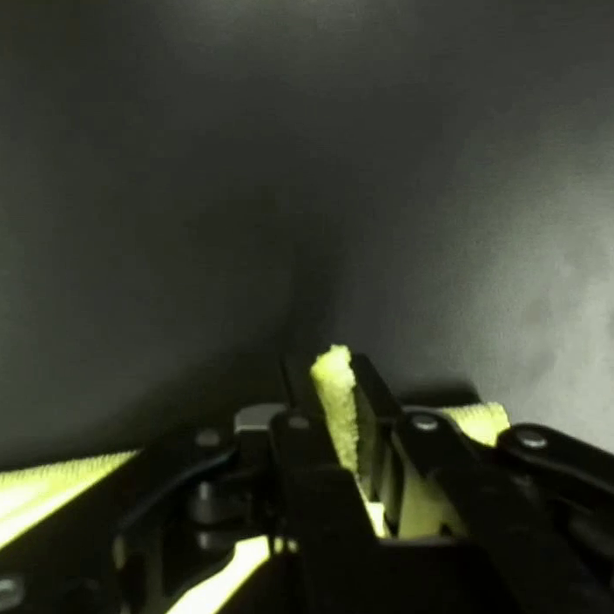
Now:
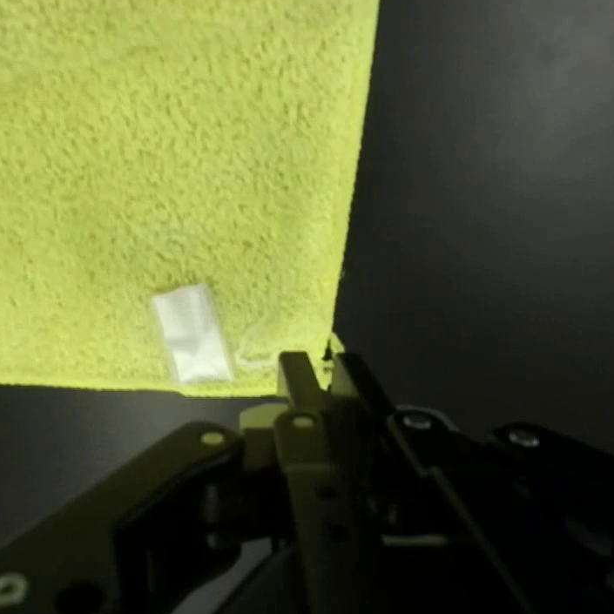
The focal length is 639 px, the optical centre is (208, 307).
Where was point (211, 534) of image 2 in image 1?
on the gripper
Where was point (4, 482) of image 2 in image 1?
out of view
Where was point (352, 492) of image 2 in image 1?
on the gripper
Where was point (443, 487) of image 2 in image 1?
on the gripper
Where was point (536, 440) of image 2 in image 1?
on the gripper
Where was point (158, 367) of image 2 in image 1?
out of view
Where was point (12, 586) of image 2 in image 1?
on the gripper
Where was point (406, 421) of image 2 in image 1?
on the gripper
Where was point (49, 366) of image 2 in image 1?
out of view
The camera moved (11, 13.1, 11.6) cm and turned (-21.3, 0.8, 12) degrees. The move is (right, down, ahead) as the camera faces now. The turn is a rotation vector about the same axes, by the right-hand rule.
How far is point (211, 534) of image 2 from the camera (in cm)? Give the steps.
Match in image 1: it moves with the camera, so can't triangulate
Estimated depth ~ 12.1 cm
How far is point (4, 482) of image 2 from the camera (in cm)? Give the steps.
Match in image 1: out of view, so can't triangulate
Estimated depth ~ 23.3 cm
